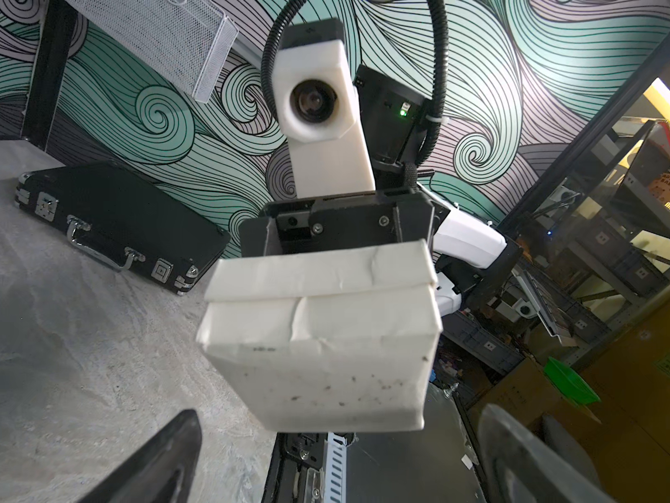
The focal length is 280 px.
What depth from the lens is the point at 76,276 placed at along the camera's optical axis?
44.0cm

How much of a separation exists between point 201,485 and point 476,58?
81.3 cm

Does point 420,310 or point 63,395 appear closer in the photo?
point 420,310

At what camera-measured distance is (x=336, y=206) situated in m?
0.17

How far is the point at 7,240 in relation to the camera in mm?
419

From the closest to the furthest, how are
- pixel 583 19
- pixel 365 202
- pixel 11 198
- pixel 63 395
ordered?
pixel 365 202, pixel 63 395, pixel 11 198, pixel 583 19

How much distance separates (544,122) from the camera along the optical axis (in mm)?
620

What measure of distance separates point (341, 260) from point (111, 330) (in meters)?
0.46

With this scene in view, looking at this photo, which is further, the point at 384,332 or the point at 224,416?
the point at 224,416

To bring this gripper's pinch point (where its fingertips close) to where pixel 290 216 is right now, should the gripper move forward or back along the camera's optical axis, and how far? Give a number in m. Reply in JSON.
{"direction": "forward", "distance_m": 0.079}

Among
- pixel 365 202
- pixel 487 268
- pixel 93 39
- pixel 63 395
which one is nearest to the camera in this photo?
pixel 365 202

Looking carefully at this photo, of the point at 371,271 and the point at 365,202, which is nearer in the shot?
the point at 371,271

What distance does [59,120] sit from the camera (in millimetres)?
645

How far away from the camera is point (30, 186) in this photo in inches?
17.68

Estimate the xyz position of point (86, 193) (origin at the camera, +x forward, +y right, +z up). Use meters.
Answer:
(0.494, -0.427, 0.093)

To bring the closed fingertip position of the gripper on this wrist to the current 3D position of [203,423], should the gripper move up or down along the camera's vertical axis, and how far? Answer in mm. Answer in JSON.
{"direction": "down", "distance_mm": 168}

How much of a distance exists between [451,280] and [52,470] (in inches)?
20.72

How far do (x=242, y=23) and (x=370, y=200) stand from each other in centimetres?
59.4

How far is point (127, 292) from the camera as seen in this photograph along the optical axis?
1.543ft

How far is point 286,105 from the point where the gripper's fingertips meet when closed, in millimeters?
127

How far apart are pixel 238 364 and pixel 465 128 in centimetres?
69.0

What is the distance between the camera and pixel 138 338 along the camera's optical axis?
422 mm

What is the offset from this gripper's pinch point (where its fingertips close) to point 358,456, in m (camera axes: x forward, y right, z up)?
(0.393, 0.040, -0.285)

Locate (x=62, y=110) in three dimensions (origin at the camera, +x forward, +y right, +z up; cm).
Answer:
(63.9, -60.2, 29.2)

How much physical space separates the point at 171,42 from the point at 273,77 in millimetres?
559

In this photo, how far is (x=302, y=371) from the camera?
0.291 ft

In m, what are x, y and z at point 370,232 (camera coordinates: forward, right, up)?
(0.175, 0.022, 0.011)
